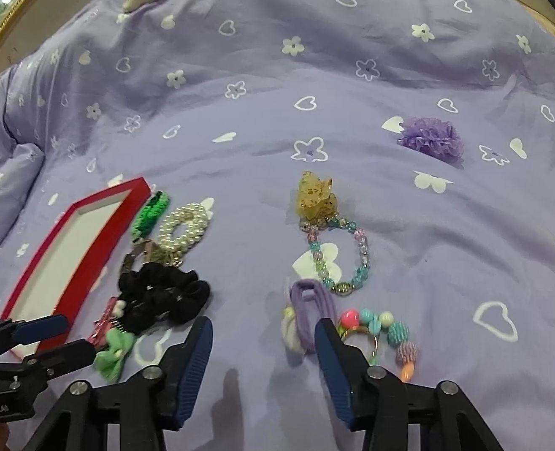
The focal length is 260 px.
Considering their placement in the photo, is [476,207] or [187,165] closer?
[476,207]

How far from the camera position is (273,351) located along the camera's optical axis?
0.15 metres

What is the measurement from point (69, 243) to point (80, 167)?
0.28 m

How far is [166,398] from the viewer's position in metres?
0.06

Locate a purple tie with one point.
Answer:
[309,308]

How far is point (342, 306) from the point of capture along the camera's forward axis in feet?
0.53

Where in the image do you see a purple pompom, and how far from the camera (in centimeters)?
(431, 137), 24.1 centimeters

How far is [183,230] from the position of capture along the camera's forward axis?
0.26 metres

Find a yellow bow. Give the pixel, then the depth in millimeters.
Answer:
[316, 197], 214 millimeters

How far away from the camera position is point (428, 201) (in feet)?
0.65

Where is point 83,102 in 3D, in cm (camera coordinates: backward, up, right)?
(-46.8, 33.3, -47.6)

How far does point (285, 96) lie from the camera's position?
41.2 cm

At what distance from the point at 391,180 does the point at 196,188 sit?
21.9 cm

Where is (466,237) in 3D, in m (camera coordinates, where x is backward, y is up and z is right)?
(-0.166, -0.005, 0.149)

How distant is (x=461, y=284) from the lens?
0.14m

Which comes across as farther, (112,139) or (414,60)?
(112,139)

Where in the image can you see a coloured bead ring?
(383,338)

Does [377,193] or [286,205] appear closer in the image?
[377,193]

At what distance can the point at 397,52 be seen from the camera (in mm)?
341

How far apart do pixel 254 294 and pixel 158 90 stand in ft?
1.65

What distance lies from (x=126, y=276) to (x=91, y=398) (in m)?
0.15
